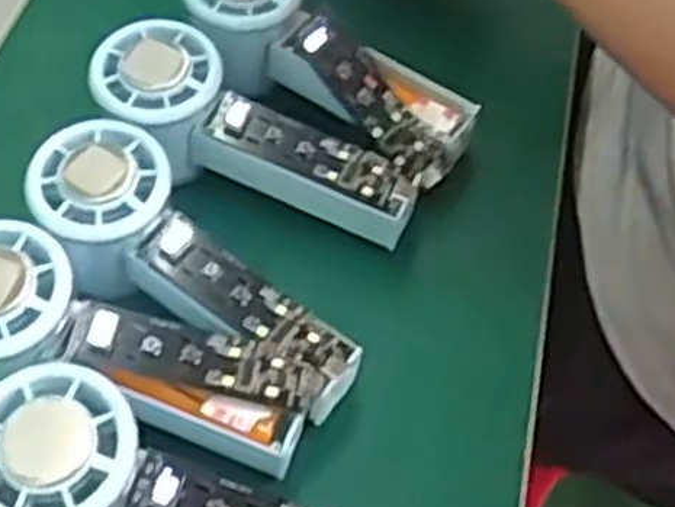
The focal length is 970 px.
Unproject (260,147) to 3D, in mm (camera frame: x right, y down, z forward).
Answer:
(-34, -46, 415)

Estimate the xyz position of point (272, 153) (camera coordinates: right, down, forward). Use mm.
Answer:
(-29, -44, 414)

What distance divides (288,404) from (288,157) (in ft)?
0.359

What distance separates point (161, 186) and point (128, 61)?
64 millimetres

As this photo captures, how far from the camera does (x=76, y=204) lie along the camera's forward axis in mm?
375

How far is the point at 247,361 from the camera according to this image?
1.194ft

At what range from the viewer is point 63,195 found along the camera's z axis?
375mm

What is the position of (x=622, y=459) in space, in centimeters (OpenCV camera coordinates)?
(16.7, 12.0, 61.5)

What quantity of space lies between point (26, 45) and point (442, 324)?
0.268 meters

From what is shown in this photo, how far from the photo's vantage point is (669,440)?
585mm

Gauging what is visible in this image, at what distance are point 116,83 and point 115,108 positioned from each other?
11 millimetres

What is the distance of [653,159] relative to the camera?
577 mm

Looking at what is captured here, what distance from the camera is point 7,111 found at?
49.0 centimetres

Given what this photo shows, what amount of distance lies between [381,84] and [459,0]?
0.112 metres

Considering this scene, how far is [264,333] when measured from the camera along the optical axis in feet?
1.219

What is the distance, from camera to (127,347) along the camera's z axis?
14.06 inches

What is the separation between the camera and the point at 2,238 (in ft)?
1.205

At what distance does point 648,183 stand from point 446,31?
16.4cm
